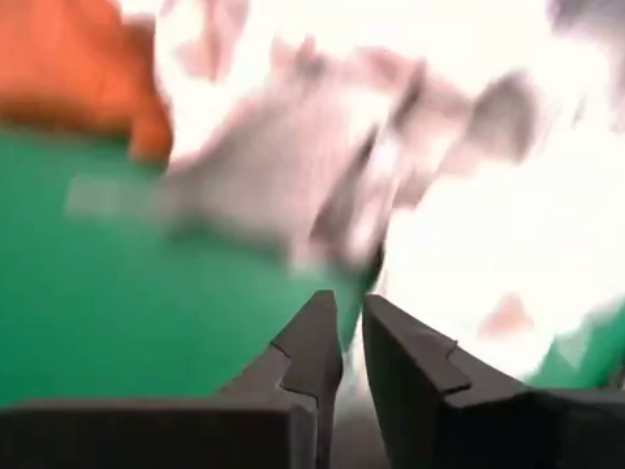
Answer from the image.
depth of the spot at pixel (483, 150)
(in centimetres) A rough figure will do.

26 centimetres.

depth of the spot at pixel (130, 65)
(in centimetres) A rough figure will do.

27 centimetres.

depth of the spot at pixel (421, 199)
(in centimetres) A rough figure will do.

25 centimetres.

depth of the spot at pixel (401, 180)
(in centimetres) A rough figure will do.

25 centimetres.

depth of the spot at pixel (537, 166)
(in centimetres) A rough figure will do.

25 centimetres.

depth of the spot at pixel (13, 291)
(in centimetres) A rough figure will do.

27 centimetres.

